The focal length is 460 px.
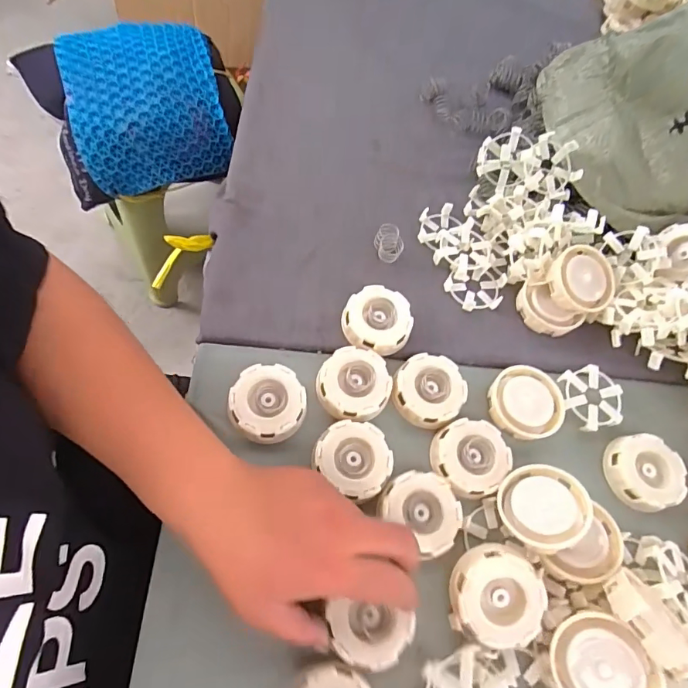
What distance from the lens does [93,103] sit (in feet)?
2.41

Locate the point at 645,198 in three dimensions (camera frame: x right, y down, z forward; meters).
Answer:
(0.286, -0.138, 0.432)

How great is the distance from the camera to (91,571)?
12.84 inches

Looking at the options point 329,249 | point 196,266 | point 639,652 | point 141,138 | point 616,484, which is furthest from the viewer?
point 196,266

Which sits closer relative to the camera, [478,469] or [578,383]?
[478,469]

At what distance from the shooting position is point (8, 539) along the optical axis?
22.9 cm

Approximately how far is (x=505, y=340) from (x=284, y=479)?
0.25 meters

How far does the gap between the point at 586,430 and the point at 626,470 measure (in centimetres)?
4.2

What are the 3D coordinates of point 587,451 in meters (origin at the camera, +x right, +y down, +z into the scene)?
(0.214, 0.095, 0.404)

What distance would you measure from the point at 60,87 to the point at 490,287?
2.520 ft

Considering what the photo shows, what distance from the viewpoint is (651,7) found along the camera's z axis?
0.63 metres

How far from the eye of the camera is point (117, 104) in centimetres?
73.5

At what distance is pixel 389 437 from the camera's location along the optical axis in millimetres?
392

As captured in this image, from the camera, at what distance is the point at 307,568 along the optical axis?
271 mm

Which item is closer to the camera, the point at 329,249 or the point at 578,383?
the point at 578,383

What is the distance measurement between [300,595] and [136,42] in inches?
35.06

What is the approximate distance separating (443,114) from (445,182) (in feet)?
0.36

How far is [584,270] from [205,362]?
35.2 cm

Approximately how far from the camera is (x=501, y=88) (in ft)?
1.88

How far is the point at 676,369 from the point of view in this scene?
0.40 m

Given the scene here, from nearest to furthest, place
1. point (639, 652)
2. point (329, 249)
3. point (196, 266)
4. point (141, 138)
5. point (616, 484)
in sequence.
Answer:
point (639, 652) → point (616, 484) → point (329, 249) → point (141, 138) → point (196, 266)

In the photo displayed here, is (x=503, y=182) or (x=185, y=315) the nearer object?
(x=503, y=182)

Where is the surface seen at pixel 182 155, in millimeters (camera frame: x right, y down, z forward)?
(-279, -324, 787)
